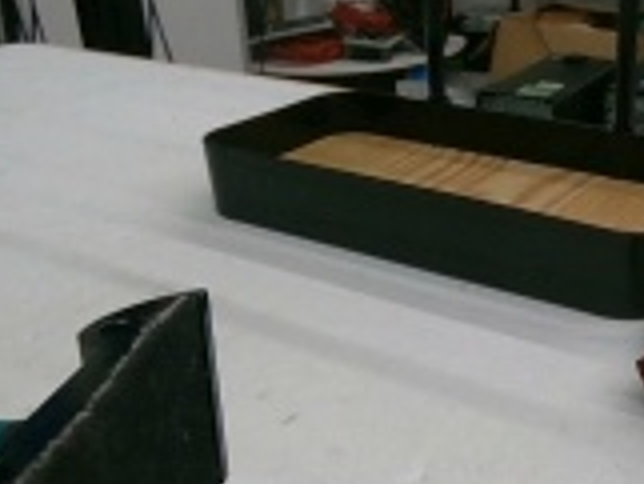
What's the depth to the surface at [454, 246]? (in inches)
The surface at [454, 246] appears at a camera distance of 11.4in.
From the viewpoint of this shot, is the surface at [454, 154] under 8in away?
No.
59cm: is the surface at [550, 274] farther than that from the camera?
No.
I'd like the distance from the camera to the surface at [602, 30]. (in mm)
The camera is separated from the surface at [602, 30] by 2478mm.
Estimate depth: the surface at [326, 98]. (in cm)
In camera coordinates, the surface at [326, 98] has a depth of 41.5cm.
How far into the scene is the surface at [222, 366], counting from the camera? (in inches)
The distance between the lens and the surface at [222, 366] is 10.1in.
